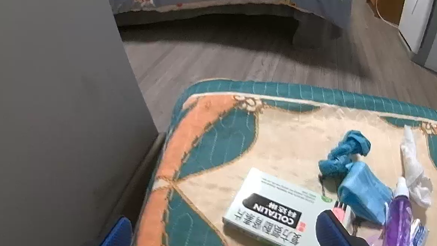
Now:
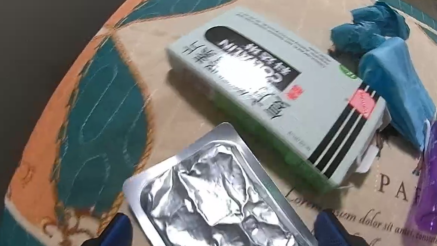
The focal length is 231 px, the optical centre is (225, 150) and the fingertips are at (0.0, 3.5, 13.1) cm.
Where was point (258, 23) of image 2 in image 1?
[270, 183]
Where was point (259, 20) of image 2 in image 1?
[271, 181]
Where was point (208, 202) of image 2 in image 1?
out of view
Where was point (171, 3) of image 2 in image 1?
[208, 155]
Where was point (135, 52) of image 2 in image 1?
[199, 204]
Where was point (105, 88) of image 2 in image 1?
[188, 232]
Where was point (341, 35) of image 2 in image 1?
[325, 169]
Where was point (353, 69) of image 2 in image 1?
[334, 189]
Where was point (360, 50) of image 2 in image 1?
[337, 174]
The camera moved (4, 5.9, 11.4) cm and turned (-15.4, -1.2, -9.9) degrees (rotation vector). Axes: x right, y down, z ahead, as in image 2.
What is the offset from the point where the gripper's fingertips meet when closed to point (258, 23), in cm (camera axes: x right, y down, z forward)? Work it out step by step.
In image 1: (270, 183)
Lens distortion: too large to triangulate
Depth: about 13.7 cm
Right of the camera: about 2.2 cm
Down from the camera: about -8.6 cm
Offset = (right, down, depth) - fingertips = (2.2, -8.6, 13.7) - (0.0, 3.5, 13.1) = (2.2, -12.1, 0.6) cm
Would closing now pinch that exact spot? no
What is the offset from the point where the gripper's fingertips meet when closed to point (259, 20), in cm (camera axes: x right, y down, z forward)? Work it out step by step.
In image 1: (271, 181)
Lens distortion: too large to triangulate
Depth: about 13.9 cm
Right of the camera: about 2.4 cm
Down from the camera: about -8.9 cm
Offset = (right, down, depth) - fingertips = (2.4, -8.9, 13.9) - (0.0, 3.5, 13.1) = (2.4, -12.4, 0.8) cm
Would closing now pinch that exact spot? no
